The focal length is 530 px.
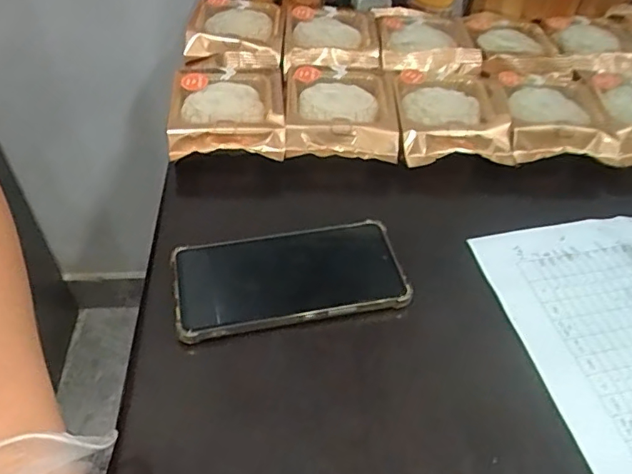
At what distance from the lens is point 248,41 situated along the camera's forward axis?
21.38 inches

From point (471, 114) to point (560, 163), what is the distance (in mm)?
87

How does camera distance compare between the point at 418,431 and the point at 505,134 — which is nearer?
the point at 418,431

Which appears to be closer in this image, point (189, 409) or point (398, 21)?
point (189, 409)

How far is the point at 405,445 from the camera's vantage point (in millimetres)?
313

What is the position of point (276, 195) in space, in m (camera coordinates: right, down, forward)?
(-0.035, -0.037, 0.473)

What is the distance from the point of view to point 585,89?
509mm

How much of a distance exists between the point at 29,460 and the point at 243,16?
50.2cm

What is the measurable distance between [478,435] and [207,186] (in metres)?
0.29

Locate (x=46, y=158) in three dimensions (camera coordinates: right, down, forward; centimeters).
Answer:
(-50.4, -14.6, 99.6)

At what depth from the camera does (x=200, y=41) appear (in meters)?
0.55

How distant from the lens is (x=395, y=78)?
0.51 metres

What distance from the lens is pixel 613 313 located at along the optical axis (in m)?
0.38

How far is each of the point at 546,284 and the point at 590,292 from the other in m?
0.03

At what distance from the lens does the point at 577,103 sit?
0.50 metres

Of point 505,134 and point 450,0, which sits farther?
point 450,0

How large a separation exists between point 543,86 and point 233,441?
425mm

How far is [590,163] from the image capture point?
0.47 m

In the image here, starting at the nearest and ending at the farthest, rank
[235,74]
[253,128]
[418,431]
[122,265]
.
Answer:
[418,431] < [253,128] < [235,74] < [122,265]

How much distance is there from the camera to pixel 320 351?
0.35 metres

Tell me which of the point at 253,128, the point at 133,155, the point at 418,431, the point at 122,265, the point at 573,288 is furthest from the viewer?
the point at 122,265

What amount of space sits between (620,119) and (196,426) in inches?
17.23

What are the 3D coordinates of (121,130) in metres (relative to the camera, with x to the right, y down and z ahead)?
(-0.333, -0.182, 0.911)
